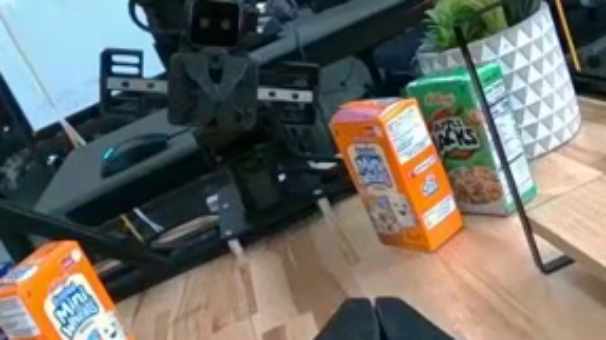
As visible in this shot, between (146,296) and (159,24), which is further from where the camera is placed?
(146,296)

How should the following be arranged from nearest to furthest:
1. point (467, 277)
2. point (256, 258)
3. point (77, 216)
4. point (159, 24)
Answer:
point (467, 277) → point (159, 24) → point (256, 258) → point (77, 216)

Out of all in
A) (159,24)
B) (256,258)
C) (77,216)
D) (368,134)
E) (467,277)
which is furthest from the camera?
(77,216)

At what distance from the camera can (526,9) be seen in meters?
0.639

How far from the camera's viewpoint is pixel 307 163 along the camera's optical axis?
2.587 ft

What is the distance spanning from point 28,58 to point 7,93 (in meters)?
0.186

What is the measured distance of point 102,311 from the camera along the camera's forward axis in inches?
22.73

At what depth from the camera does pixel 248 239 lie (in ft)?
2.516

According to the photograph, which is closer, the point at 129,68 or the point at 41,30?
the point at 129,68

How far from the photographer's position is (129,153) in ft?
3.895

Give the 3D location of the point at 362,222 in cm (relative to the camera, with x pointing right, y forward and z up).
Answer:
(6.0, 69.3, -5.4)

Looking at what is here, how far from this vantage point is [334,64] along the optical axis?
45.11 inches

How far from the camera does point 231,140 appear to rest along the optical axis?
29.05 inches

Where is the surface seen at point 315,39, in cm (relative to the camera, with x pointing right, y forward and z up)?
(2.1, 113.4, 21.2)

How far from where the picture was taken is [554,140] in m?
0.651

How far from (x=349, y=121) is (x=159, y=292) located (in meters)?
0.311

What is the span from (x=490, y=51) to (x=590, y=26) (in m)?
2.896

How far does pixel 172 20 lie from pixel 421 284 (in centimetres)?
32.3

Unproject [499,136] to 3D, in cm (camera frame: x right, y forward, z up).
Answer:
(14.7, 51.3, 2.5)

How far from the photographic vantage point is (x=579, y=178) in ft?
1.886

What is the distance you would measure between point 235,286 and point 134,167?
516 millimetres

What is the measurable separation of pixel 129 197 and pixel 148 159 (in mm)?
70
